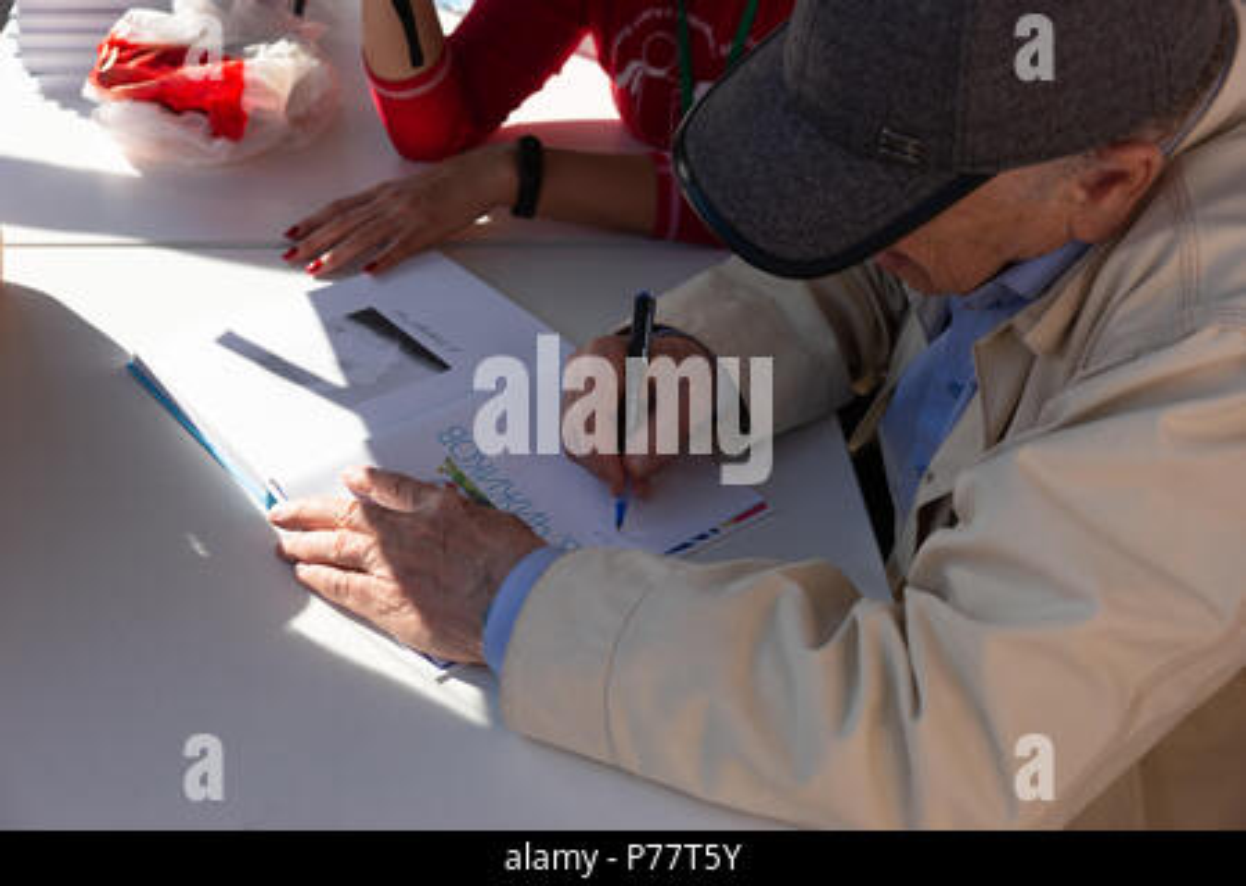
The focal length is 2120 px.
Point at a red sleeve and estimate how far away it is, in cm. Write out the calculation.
Location: (676, 209)
Edges: (652, 156), (693, 242)
Span in the image = √((693 − 652)² + (242 − 156)²) = 95 px
True span ≈ 6.3 cm
Distance from the camera = focal length × true span / span in the image = 2120 × 6.3 / 95 = 140.6 cm
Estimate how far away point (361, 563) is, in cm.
111.6
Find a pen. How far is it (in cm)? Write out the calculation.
Location: (632, 389)
Edges: (616, 530), (646, 294)
Span in the image = √((646 − 616)² + (530 − 294)²) = 238 px
True span ≈ 13.7 cm
Distance from the camera = focal length × true span / span in the image = 2120 × 13.7 / 238 = 122.0 cm
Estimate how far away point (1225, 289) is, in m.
1.009
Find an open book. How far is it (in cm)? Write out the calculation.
Location: (408, 411)
Edges: (137, 355), (762, 510)
Span in the image = √((762 − 137)² + (510 − 355)²) = 644 px
True span ≈ 37.1 cm
Distance from the camera = focal length × true span / span in the image = 2120 × 37.1 / 644 = 122.1 cm
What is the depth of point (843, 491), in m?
1.198
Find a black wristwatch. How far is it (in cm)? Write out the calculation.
Location: (530, 175)
Edges: (524, 217), (533, 137)
Span in the image = √((533 − 524)² + (217 − 137)²) = 81 px
True span ≈ 5.4 cm
Distance from the camera = focal length × true span / span in the image = 2120 × 5.4 / 81 = 141.3 cm
